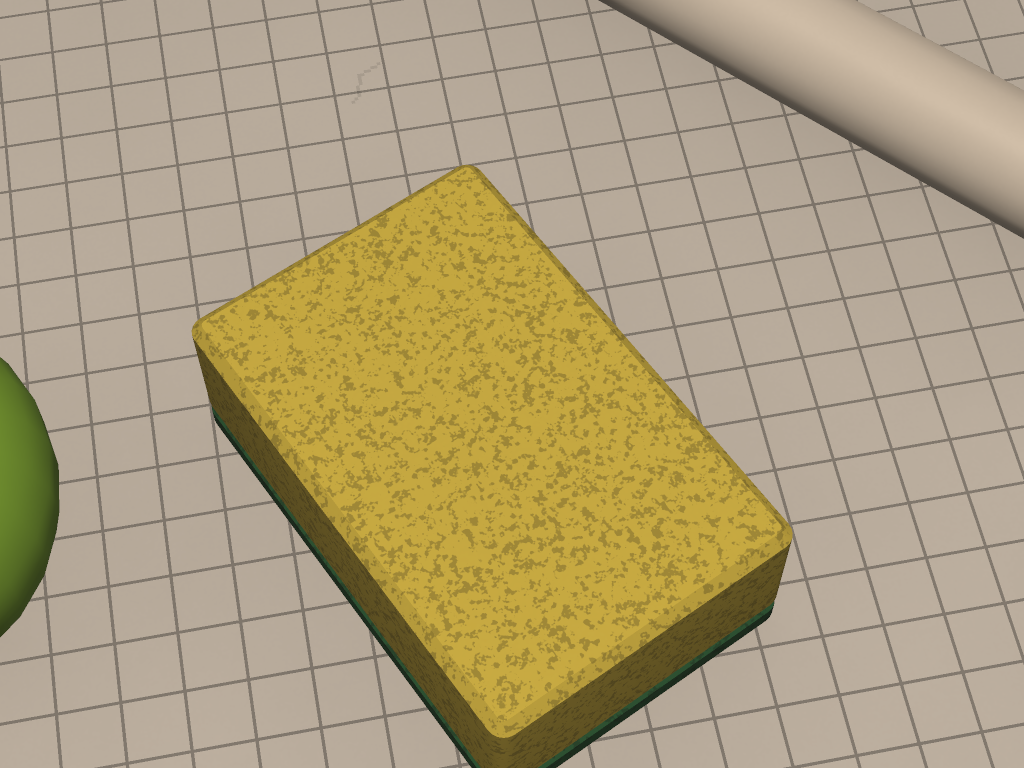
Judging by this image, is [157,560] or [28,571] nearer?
[28,571]

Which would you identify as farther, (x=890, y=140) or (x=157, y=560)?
(x=890, y=140)

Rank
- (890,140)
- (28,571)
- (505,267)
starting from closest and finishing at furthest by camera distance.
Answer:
(28,571) < (505,267) < (890,140)

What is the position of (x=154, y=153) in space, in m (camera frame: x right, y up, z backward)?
(-0.072, 0.046, -0.416)

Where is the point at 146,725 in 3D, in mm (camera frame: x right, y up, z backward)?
(-63, -59, -356)

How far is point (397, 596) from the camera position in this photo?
0.33m

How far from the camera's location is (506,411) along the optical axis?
1.142 ft

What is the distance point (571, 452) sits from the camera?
1.129 ft

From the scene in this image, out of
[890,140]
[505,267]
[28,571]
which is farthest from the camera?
[890,140]

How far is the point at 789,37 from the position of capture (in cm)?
40.1

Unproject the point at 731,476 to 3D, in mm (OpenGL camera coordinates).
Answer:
(36, -15, -342)

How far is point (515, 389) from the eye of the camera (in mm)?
350

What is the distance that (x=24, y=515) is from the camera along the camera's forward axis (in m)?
0.33

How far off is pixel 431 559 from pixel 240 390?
4.6cm

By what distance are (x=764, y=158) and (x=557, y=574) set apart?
12.0 cm

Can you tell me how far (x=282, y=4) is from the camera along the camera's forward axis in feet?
1.43

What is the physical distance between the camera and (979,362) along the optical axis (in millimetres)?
392

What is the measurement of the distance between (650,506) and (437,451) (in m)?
0.04

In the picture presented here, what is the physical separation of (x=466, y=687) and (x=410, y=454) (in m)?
0.04

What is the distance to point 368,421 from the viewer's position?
347 millimetres

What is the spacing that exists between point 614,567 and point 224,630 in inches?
2.98

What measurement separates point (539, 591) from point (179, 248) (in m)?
0.12
